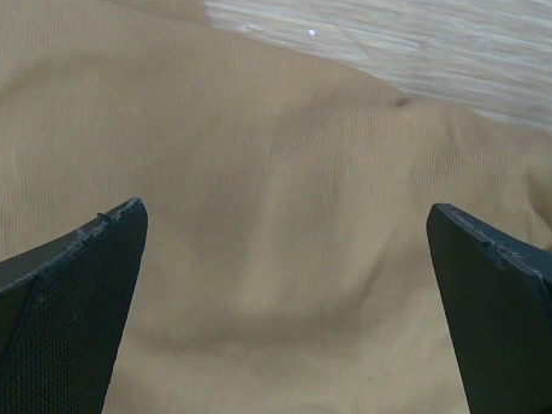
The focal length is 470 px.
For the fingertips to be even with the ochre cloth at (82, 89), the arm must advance 4.2 in.
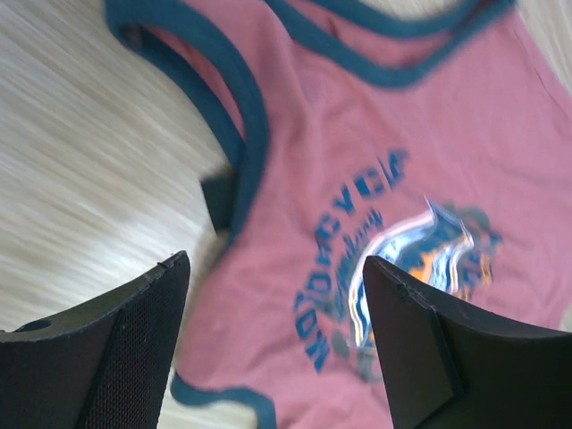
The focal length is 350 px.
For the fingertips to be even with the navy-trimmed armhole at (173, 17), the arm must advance 4.7 in.
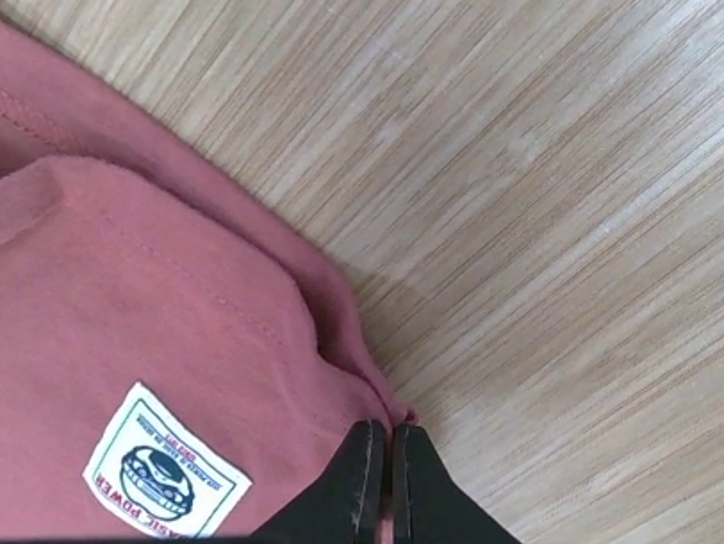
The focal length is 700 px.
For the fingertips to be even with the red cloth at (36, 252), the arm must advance 1.6 in.
